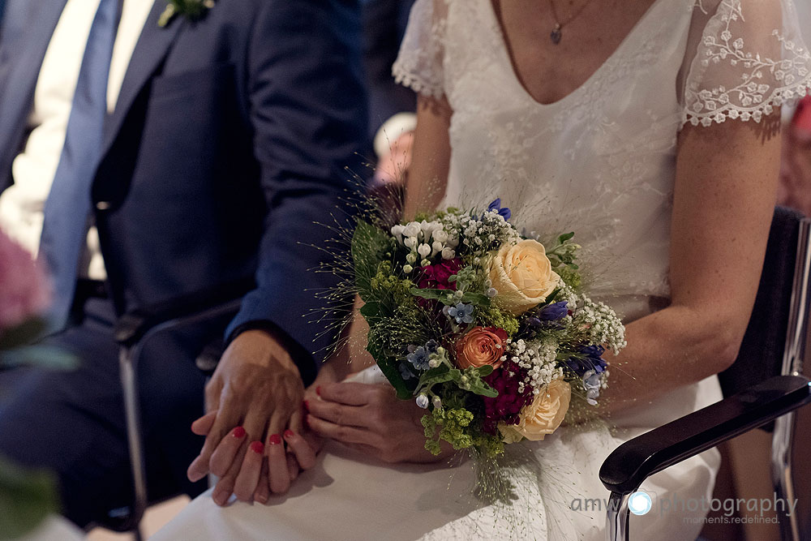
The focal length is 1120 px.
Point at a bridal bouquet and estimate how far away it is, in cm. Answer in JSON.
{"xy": [481, 326], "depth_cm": 92.5}
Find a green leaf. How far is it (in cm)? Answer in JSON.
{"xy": [366, 254], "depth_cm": 99.1}
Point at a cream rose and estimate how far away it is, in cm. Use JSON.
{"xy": [540, 414], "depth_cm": 94.0}
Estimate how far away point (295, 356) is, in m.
1.206
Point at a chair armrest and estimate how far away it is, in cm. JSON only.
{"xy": [177, 310], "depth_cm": 127.9}
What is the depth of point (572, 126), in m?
1.144
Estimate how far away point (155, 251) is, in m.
1.445
